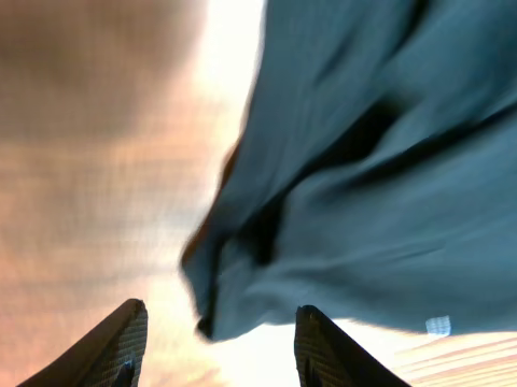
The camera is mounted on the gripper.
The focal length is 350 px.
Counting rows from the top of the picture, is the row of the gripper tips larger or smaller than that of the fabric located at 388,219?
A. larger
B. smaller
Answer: A. larger
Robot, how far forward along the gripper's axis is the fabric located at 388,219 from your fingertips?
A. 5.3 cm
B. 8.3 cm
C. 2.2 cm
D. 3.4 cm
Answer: B. 8.3 cm
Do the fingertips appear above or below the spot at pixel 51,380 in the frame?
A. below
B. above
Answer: B. above
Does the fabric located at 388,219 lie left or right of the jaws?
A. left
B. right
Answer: B. right
